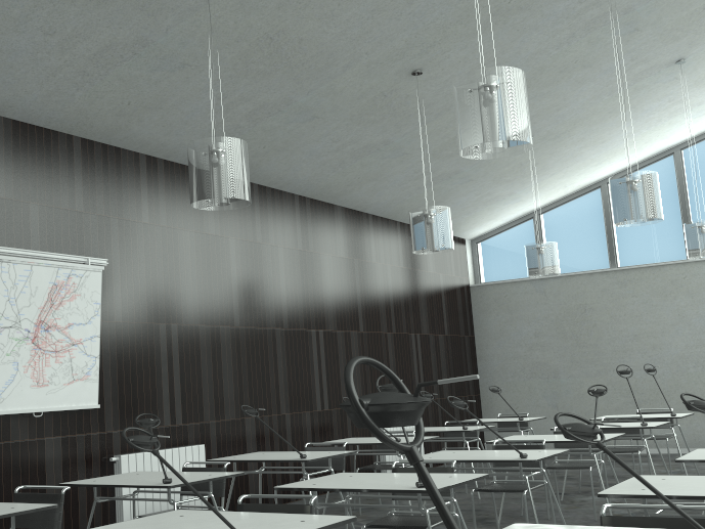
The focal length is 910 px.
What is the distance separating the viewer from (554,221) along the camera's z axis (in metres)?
13.6

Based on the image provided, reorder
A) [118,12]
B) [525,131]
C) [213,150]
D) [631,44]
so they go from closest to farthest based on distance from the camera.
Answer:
[525,131] → [213,150] → [118,12] → [631,44]

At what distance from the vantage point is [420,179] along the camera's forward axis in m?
10.8

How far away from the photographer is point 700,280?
40.5ft

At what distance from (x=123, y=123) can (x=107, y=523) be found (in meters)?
3.18

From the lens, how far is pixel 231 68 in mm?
7026

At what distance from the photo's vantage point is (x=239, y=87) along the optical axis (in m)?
7.35

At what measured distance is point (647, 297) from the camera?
12646 millimetres

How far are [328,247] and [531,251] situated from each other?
227 centimetres

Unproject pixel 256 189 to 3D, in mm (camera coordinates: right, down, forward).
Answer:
(-991, -768, 9307)

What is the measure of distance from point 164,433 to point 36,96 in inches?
116

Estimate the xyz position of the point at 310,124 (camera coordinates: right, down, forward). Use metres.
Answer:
(-0.39, -1.30, 8.42)

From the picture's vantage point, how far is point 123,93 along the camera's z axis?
684 centimetres

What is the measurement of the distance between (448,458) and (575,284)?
7844 mm

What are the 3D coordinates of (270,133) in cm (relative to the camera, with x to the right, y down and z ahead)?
(-75, -120, 832)

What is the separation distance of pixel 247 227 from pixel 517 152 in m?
4.82

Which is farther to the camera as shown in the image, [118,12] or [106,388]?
[106,388]

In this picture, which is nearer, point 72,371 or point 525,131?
point 525,131

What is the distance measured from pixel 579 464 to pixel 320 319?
349cm

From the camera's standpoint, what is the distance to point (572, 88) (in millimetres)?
9701

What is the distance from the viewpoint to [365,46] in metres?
7.42

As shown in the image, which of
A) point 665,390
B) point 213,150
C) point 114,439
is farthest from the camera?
point 665,390

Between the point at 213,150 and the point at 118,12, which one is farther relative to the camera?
the point at 118,12
